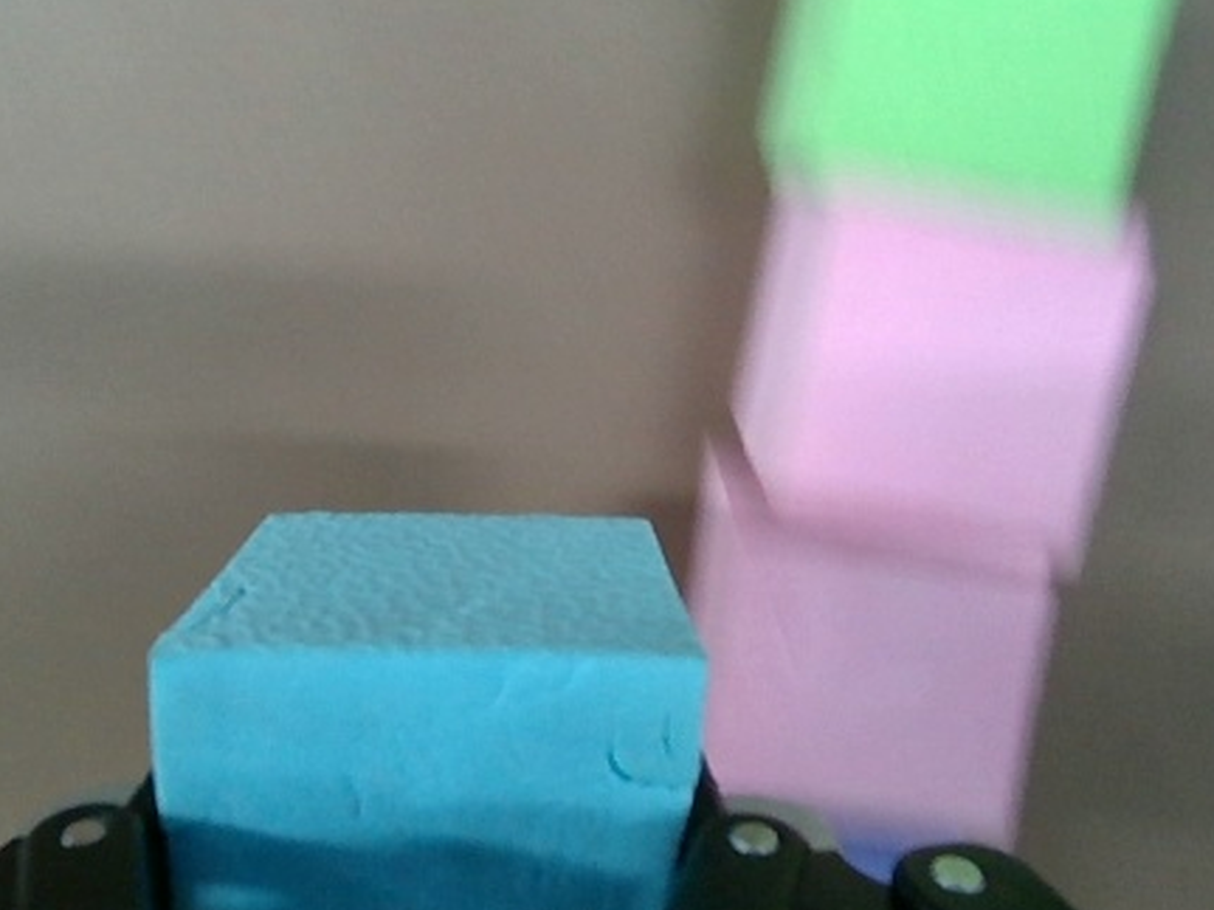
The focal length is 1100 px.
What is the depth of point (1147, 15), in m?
0.197
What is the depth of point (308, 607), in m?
0.128
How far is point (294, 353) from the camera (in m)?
0.276
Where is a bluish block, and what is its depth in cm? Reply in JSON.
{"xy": [429, 722], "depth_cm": 11.4}
